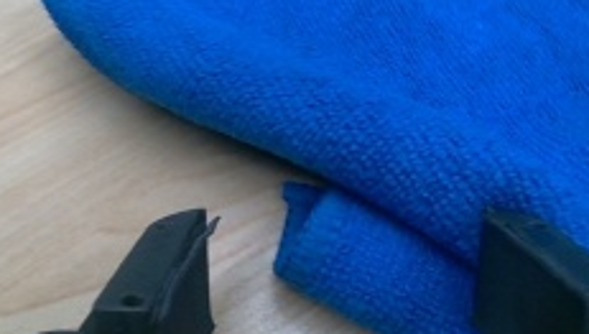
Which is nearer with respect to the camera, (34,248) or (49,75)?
(34,248)

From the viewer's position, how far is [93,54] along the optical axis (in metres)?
0.120

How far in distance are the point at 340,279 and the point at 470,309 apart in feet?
0.074

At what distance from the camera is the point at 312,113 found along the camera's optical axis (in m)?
0.098

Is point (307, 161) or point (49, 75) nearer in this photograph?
point (307, 161)

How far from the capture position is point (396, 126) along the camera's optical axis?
0.095 m

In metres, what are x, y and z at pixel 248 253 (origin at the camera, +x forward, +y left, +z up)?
(0.121, 0.010, -0.019)

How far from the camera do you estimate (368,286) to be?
0.091 meters

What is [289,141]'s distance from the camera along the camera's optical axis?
3.91 inches

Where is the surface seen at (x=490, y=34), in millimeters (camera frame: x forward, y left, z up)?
(140, -48, 32)

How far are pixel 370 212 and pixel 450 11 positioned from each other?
72 mm

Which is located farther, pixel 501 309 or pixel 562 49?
pixel 562 49

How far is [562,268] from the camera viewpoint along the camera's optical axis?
0.071 meters

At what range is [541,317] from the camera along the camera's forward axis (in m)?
0.073

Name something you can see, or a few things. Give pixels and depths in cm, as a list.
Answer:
- cloth (358, 258): 9.3 cm

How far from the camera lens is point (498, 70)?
13.2 centimetres

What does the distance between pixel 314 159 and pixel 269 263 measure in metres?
0.032
